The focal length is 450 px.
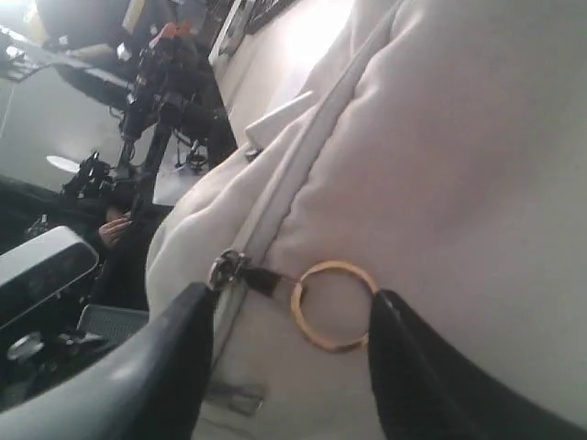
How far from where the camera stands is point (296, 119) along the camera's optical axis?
18.5cm

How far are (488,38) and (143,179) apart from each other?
4.926 ft

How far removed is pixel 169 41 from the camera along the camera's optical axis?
1.254 meters

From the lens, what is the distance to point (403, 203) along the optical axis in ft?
0.499

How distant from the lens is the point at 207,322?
0.112 meters

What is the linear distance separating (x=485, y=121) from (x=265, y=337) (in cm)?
10.1

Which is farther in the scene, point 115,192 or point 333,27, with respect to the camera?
point 115,192

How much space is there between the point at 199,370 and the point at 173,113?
4.167 ft

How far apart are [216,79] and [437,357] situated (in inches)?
76.81

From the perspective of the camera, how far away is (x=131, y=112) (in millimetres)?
1299

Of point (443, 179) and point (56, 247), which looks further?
point (56, 247)

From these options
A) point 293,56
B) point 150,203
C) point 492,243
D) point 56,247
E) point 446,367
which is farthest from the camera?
point 150,203

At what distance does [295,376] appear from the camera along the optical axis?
0.149 meters

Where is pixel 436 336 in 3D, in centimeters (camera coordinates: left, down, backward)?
(-2.9, 2.8, -9.2)

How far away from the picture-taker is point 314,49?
2.691ft

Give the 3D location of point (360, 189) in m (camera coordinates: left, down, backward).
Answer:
(-0.023, -0.004, -0.154)

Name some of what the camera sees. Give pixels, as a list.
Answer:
- gold ring [296,309]

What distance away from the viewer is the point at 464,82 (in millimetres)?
149
